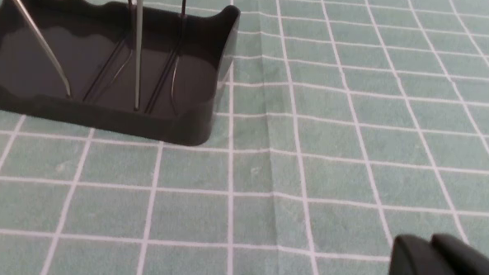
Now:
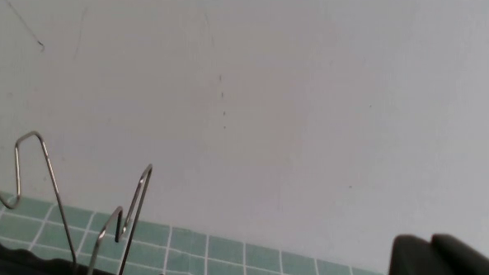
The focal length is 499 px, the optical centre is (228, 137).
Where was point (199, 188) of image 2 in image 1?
out of view
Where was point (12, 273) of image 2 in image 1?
[67, 23]
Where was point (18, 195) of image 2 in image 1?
out of view
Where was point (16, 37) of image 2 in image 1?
out of view
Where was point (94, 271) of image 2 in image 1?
[154, 12]
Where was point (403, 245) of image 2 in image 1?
on the gripper
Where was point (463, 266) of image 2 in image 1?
on the gripper
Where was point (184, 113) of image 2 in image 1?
out of view
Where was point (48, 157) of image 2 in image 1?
out of view
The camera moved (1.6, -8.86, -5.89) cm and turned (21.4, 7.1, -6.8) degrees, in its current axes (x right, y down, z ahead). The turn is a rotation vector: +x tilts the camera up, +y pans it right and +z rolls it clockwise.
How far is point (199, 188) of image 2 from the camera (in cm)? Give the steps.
In image 1: out of view, so can't triangulate
Estimated depth: about 63.9 cm
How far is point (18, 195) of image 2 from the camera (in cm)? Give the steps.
In image 1: out of view, so can't triangulate
Estimated depth: about 62.3 cm
